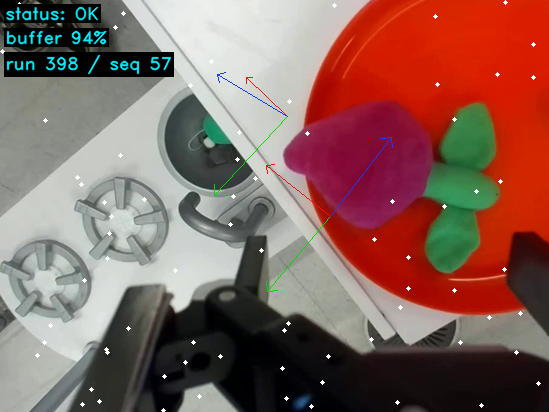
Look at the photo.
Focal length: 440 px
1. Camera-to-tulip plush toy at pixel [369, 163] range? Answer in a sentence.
From where the picture was taken, the tulip plush toy at pixel [369, 163] is about 0.206 m away.
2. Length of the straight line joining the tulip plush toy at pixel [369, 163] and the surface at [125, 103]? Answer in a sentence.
Measured in 3D, the distance from the tulip plush toy at pixel [369, 163] to the surface at [125, 103] is 1.033 m.
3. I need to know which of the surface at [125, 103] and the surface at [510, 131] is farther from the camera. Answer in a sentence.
As for the surface at [125, 103] and the surface at [510, 131], the farther away is the surface at [125, 103].
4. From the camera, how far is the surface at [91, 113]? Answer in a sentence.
Along the camera's viewing axis, the surface at [91, 113] is 1.151 m out.
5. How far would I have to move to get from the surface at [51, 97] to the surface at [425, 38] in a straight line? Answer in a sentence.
The Euclidean distance from the surface at [51, 97] to the surface at [425, 38] measures 1.144 m.
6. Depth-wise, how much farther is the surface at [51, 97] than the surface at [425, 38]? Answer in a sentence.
The depth of the surface at [51, 97] exceeds that of the surface at [425, 38] by 0.934 m.
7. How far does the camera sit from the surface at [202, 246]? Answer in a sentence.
In camera coordinates, the surface at [202, 246] has a depth of 0.700 m.
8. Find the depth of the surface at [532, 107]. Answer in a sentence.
The camera depth at the surface at [532, 107] is 0.224 m.
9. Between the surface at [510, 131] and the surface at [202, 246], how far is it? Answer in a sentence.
The Euclidean distance from the surface at [202, 246] to the surface at [510, 131] measures 0.537 m.
